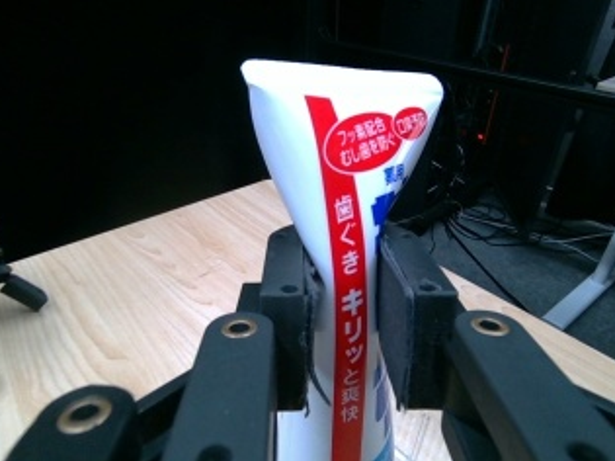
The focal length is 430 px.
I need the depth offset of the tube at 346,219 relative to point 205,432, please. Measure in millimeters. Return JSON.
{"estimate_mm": 38}

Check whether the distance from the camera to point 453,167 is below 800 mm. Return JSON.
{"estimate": false}

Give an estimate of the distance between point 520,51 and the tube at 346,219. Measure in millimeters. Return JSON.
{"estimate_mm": 1849}

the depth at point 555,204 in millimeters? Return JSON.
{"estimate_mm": 1638}

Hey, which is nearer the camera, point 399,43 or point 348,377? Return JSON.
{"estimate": "point 348,377"}

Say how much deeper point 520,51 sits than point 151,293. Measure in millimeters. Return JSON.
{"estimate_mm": 1167}

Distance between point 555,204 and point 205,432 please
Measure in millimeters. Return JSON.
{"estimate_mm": 1867}

